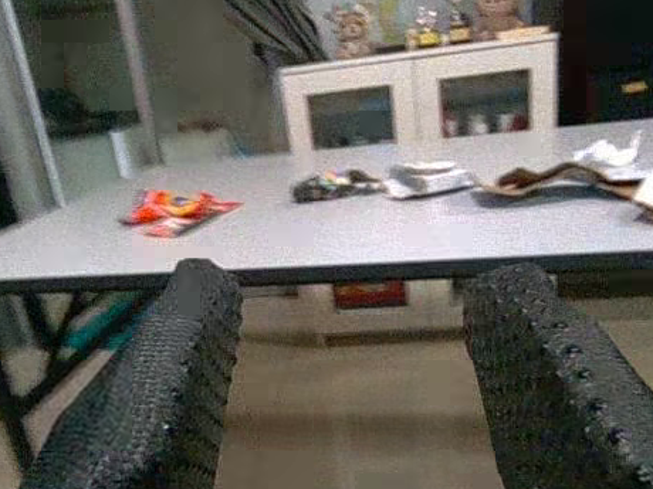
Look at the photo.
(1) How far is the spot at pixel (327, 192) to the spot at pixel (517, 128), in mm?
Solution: That's roughly 924 mm.
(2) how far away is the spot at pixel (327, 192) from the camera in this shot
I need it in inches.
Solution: About 31.2 in.
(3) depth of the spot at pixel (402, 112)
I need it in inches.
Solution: Its depth is about 58.8 in.
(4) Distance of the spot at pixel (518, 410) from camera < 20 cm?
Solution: yes
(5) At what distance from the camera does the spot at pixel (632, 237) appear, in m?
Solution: About 0.522 m.
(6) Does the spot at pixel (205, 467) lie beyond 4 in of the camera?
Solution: no
